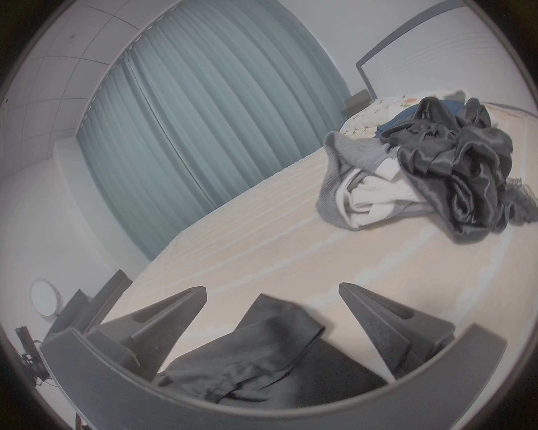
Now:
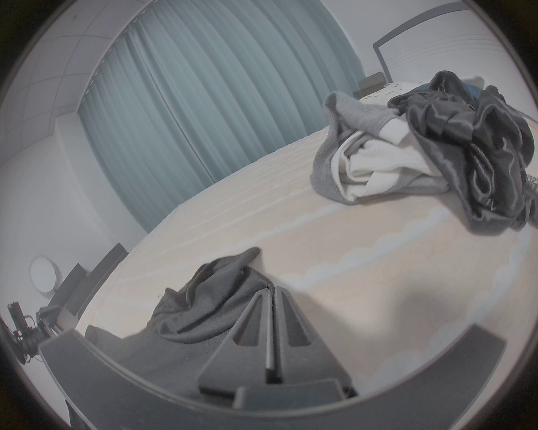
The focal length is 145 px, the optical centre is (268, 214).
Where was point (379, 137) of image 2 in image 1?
[375, 174]
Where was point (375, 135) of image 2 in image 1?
[371, 172]
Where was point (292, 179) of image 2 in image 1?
[298, 207]
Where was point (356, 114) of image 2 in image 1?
[355, 154]
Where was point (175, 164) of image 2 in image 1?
[175, 191]
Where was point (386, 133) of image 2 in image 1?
[381, 172]
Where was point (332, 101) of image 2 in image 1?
[331, 140]
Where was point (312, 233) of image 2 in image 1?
[326, 258]
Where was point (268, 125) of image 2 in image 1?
[264, 150]
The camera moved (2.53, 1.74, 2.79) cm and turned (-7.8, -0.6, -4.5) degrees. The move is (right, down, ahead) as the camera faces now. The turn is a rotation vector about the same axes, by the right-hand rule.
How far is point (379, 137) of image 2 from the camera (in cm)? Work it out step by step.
Same point in image 1: (375, 174)
Lens distortion: too large to triangulate
Estimated depth: about 10.9 cm
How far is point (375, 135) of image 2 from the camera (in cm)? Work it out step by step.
Same point in image 1: (371, 172)
Lens distortion: too large to triangulate
Estimated depth: about 11.3 cm
